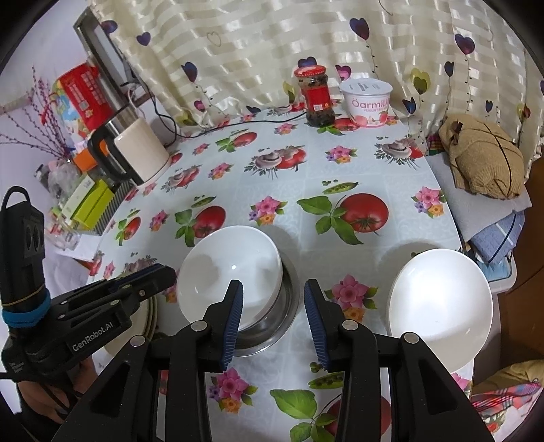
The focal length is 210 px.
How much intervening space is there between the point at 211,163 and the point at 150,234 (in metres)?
0.214

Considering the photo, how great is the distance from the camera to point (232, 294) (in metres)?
0.101

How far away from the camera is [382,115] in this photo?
0.335 meters

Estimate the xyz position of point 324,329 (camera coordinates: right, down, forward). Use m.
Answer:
(0.021, 0.040, 0.076)

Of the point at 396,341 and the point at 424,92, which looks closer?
the point at 396,341

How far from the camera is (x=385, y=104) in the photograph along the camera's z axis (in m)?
0.317

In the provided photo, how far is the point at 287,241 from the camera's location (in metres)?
0.272

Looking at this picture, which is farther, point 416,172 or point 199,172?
point 199,172

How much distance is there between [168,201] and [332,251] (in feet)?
1.195

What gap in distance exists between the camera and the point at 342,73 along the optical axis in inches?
16.05

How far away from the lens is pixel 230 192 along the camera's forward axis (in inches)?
14.42

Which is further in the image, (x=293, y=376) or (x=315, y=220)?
(x=315, y=220)

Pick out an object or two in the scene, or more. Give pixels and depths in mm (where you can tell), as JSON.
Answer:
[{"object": "yoghurt tub", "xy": [367, 102], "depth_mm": 315}, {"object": "white bowl", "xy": [230, 275]}, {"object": "cream plate", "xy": [142, 323], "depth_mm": 231}, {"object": "red-lidded jar", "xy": [315, 96], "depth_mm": 350}, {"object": "kettle", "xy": [133, 153], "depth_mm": 440}, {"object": "steel bowl", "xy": [283, 316], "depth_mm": 191}]

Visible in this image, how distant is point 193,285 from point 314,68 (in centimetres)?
42.3

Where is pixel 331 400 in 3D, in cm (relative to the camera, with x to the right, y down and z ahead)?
(5.9, 16.6, 14.9)

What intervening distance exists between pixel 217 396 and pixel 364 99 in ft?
1.704

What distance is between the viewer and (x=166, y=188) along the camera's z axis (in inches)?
18.31

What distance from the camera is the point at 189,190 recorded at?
0.417 m
